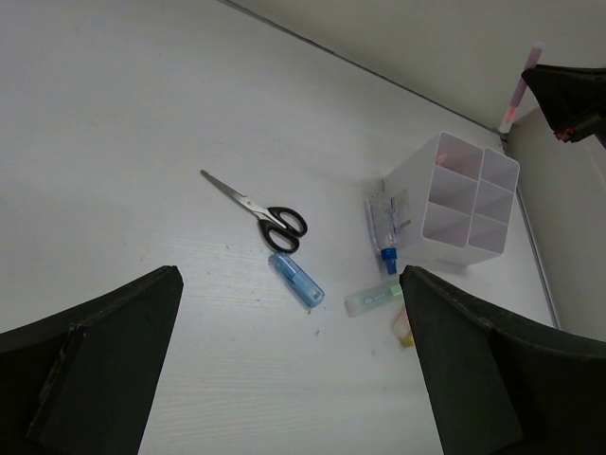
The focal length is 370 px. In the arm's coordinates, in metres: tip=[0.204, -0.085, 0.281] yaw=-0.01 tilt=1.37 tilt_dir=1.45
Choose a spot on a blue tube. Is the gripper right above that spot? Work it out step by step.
Blue tube: at (296, 280)
Going straight down, the gripper lands at: (168, 355)
Gap right in the image ≈ 0.138 m
Gap up in the image ≈ 0.098 m
Image right, in the arm's axes = (cos(yaw), sin(yaw)) = (cos(-0.01), sin(-0.01)) = (1.000, -0.010)
Image up, in the arm's axes = (-sin(yaw), cos(yaw)) = (0.010, 1.000)
Move = gap right · image right + gap up · image up = 0.138 · (1.000, -0.010) + 0.098 · (0.010, 1.000) = (0.139, 0.097) m
Goal = tip + move = (0.204, -0.085) + (0.139, 0.097) = (0.343, 0.012) m
Distance to move = √(0.139² + 0.097²) = 0.169 m
Lined up (within 0.02 m)? 0.169 ≥ 0.02, so no
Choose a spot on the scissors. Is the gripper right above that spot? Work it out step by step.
Scissors: at (263, 214)
Going straight down, the gripper lands at: (168, 355)
Gap right in the image ≈ 0.091 m
Gap up in the image ≈ 0.181 m
Image right, in the arm's axes = (cos(yaw), sin(yaw)) = (cos(-0.01), sin(-0.01)) = (1.000, -0.010)
Image up, in the arm's axes = (-sin(yaw), cos(yaw)) = (0.010, 1.000)
Move = gap right · image right + gap up · image up = 0.091 · (1.000, -0.010) + 0.181 · (0.010, 1.000) = (0.093, 0.180) m
Goal = tip + move = (0.204, -0.085) + (0.093, 0.180) = (0.297, 0.095) m
Distance to move = √(0.093² + 0.180²) = 0.203 m
Lined up (within 0.02 m)? 0.203 ≥ 0.02, so no
